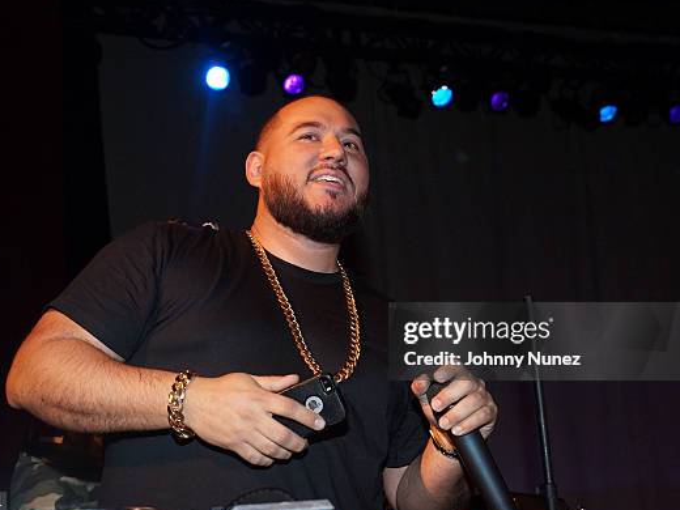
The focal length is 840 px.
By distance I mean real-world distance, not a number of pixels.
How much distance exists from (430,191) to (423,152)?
24cm

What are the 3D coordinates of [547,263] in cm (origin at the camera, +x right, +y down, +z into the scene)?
(127, 5, 520)

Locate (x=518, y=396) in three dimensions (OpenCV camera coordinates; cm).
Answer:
(102, 81, 484)

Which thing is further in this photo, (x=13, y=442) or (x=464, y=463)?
(x=13, y=442)

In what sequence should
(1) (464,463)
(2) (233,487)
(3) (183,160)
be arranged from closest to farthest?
(1) (464,463) < (2) (233,487) < (3) (183,160)

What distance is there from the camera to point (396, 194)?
498cm

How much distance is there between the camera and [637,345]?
15.5 ft

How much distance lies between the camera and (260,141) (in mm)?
2055

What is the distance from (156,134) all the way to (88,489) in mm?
2786

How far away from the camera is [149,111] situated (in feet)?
14.9

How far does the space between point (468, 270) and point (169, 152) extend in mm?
1876

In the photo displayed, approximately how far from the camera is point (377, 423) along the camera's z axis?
161 centimetres

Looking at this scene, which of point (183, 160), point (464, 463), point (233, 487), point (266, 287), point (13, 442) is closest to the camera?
point (464, 463)

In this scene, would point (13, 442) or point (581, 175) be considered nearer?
point (13, 442)

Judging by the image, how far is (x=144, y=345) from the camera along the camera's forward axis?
154cm

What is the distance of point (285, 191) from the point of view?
1789 millimetres

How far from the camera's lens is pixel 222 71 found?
442cm

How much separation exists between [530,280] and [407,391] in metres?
3.52

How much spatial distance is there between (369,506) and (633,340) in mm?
3473

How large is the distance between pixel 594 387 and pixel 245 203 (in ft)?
7.84

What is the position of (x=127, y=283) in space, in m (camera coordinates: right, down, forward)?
(-0.38, 0.05, 1.51)

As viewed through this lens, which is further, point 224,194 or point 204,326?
point 224,194

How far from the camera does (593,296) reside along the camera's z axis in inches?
205
